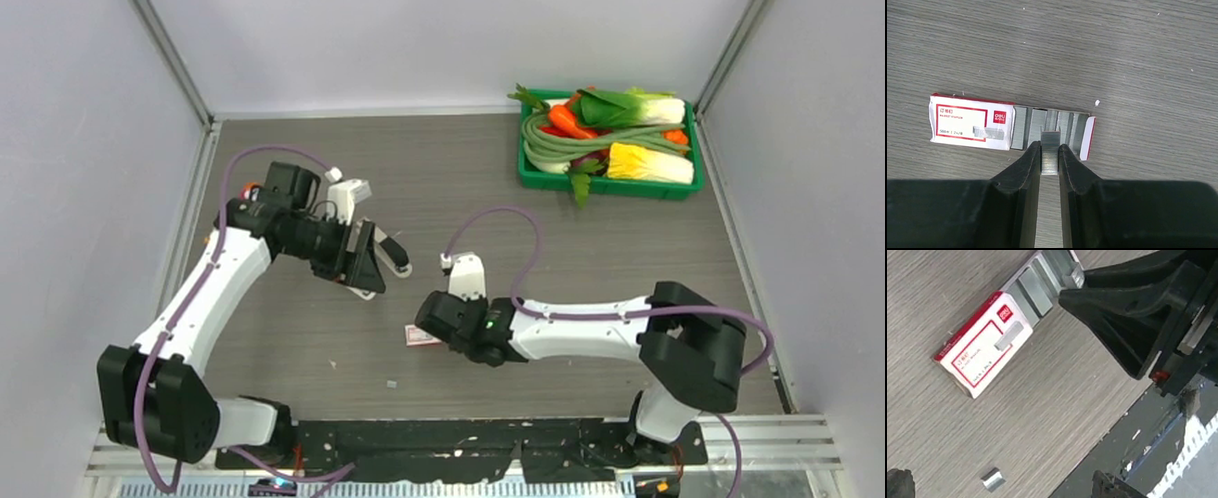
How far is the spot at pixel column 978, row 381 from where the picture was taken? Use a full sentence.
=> The z-distance from the camera to the spot at pixel column 978, row 381 is 30.0 cm.
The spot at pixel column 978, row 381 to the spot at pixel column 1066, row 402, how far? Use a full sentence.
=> The actual distance between the spot at pixel column 978, row 381 and the spot at pixel column 1066, row 402 is close to 9.6 cm.
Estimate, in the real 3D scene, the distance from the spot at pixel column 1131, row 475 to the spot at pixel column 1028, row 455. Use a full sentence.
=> As the crow flies, the spot at pixel column 1131, row 475 to the spot at pixel column 1028, row 455 is 13.8 cm.
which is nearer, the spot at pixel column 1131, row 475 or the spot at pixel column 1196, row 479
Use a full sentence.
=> Comparing the spot at pixel column 1131, row 475 with the spot at pixel column 1196, row 479, the nearer to the camera is the spot at pixel column 1131, row 475.
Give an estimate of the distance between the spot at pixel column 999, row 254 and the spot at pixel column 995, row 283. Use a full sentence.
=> As the crow flies, the spot at pixel column 999, row 254 to the spot at pixel column 995, row 283 is 1.9 cm.
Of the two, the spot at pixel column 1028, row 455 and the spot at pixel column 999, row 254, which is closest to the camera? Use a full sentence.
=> From the camera's viewpoint, the closer of the spot at pixel column 1028, row 455 and the spot at pixel column 999, row 254 is the spot at pixel column 999, row 254.
